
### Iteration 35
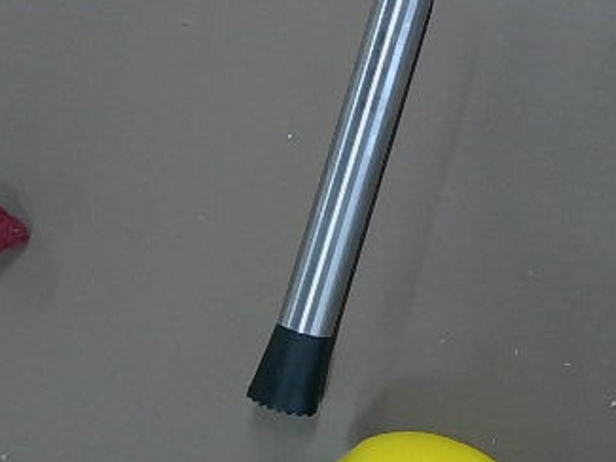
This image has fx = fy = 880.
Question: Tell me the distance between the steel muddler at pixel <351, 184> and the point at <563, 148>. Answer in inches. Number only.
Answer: 3.7

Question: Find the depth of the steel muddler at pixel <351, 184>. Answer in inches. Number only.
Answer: 15.2

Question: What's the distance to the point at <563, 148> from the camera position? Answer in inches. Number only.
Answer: 14.7


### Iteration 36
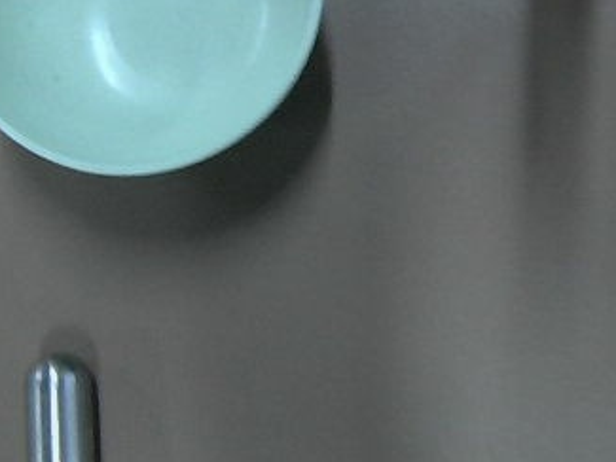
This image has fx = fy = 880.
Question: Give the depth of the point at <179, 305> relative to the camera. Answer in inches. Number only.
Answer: 14.2

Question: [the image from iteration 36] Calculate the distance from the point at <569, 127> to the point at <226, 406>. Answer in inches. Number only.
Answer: 6.9

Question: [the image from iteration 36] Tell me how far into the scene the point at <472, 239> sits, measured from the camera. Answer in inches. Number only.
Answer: 13.4

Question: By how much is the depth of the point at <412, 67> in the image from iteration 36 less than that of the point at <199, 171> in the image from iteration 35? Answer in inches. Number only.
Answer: 3.5

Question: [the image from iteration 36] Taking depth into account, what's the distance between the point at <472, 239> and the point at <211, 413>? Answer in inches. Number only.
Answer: 5.0

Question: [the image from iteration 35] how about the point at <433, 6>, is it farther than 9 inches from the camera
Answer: yep

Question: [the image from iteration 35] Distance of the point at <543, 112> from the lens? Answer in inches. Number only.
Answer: 14.8

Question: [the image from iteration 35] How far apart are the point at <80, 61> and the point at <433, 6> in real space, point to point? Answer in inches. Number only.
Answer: 7.2

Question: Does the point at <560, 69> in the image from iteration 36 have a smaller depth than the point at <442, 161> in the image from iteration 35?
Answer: yep

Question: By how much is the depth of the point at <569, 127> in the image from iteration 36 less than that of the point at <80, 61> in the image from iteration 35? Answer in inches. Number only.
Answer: 5.0

